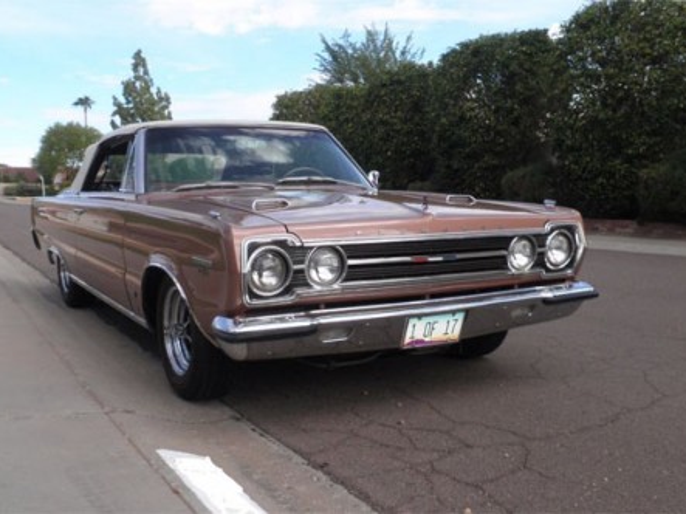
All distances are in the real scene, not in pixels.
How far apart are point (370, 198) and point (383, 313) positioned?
3.80ft

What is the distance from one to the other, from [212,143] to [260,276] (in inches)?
79.3

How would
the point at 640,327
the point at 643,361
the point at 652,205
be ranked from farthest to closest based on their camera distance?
1. the point at 652,205
2. the point at 640,327
3. the point at 643,361

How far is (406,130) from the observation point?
23.4m

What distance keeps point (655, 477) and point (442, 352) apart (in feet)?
7.05

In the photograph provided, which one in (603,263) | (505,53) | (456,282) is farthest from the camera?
(505,53)

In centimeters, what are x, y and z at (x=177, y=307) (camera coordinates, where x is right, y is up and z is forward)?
(-100, -30, 448)

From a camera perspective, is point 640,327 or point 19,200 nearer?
point 640,327

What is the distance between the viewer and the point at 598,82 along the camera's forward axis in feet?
54.2

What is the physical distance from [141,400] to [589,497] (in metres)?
2.61

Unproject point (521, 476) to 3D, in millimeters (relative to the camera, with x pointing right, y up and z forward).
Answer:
(805, -995, 3468)

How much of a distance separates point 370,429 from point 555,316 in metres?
1.33

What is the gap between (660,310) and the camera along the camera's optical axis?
7530mm

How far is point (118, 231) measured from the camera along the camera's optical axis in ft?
16.8

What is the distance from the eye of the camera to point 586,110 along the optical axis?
16.8m

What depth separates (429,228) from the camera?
13.1ft

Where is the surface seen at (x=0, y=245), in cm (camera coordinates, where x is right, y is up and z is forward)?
(-710, 24, 1517)

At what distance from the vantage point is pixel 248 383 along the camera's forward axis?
492 cm

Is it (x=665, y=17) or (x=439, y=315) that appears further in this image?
(x=665, y=17)

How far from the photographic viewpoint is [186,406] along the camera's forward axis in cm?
442

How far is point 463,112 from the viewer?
19904mm

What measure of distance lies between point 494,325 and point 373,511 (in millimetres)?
1504
